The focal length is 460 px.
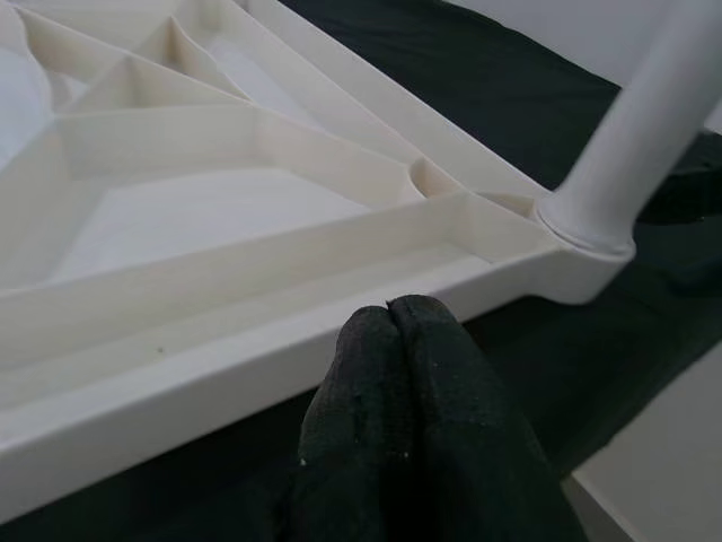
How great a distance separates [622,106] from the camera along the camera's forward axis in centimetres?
20.6

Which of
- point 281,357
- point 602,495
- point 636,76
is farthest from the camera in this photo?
point 602,495

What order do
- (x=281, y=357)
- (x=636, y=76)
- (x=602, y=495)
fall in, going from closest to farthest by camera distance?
(x=281, y=357)
(x=636, y=76)
(x=602, y=495)

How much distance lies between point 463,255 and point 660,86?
11.3 cm

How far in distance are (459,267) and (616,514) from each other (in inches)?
33.54

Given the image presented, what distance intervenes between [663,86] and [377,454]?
0.687 feet

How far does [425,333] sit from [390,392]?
0.042ft

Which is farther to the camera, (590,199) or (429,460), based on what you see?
(590,199)

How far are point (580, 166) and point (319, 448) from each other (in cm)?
21.5

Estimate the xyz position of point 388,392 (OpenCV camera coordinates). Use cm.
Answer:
(0.3, 1.7, 6.7)

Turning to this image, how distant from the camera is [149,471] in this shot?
138 mm

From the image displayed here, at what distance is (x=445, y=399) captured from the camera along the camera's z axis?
63 mm

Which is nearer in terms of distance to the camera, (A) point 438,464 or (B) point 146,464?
(A) point 438,464

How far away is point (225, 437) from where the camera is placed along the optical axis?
0.492 ft

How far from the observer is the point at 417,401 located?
0.066 meters

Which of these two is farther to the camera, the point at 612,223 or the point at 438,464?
the point at 612,223

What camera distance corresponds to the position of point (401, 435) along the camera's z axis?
62mm

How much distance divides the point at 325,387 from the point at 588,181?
0.201 m

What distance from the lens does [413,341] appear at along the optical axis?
75 mm

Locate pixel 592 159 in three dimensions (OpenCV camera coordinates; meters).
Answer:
(0.111, -0.056, 0.222)

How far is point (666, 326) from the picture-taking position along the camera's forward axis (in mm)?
241

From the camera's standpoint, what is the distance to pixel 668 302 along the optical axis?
9.97 inches

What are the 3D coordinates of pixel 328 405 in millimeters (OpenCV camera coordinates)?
(-5, 19, 68)
